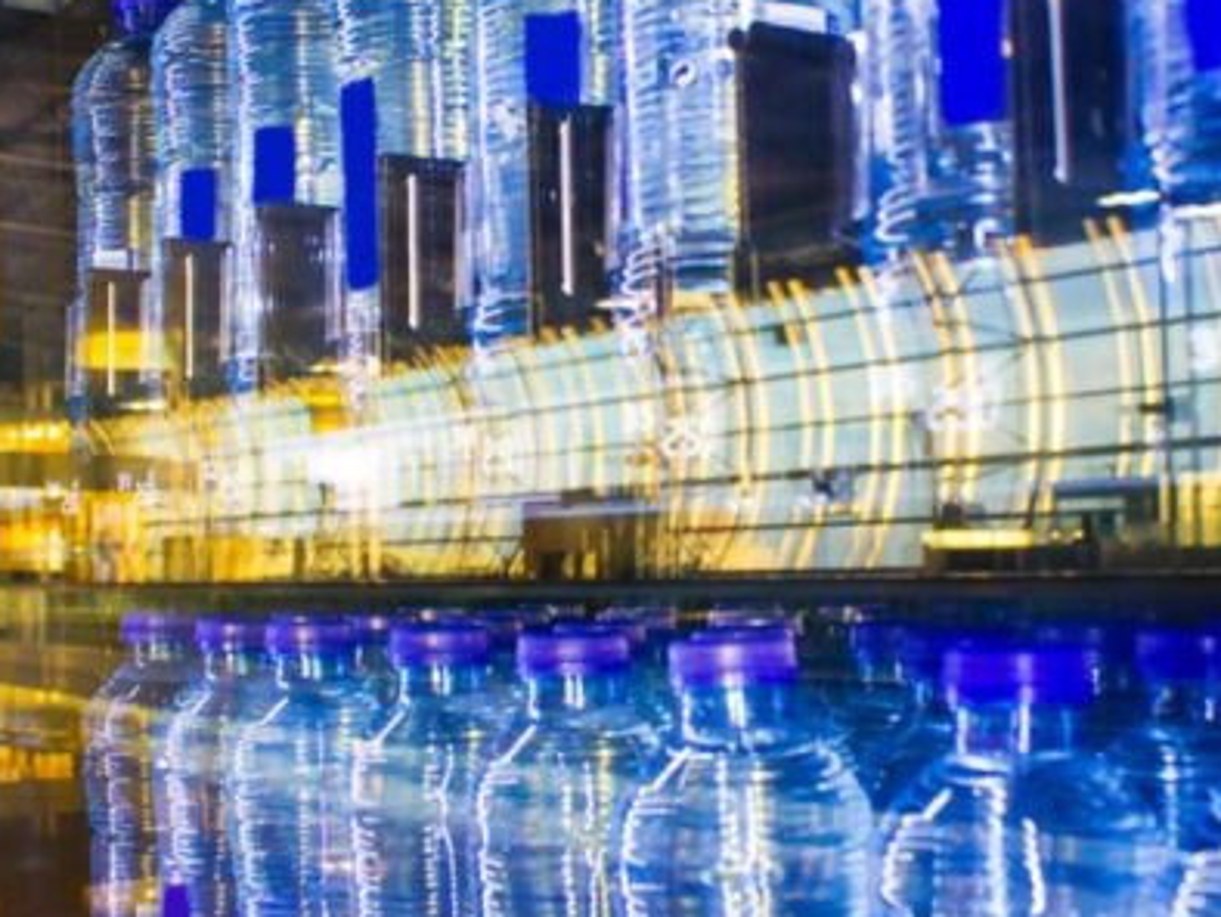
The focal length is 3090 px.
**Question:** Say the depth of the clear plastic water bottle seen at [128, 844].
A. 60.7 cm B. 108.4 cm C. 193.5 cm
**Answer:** C.

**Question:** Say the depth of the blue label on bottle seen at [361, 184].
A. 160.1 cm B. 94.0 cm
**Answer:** A.

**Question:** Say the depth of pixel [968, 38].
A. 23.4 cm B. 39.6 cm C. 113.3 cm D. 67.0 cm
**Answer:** C.

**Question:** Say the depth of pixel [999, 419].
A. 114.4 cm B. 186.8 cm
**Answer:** A.

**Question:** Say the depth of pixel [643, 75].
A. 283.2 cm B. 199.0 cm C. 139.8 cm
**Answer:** C.

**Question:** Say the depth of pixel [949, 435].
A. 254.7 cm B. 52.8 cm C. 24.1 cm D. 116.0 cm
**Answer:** D.

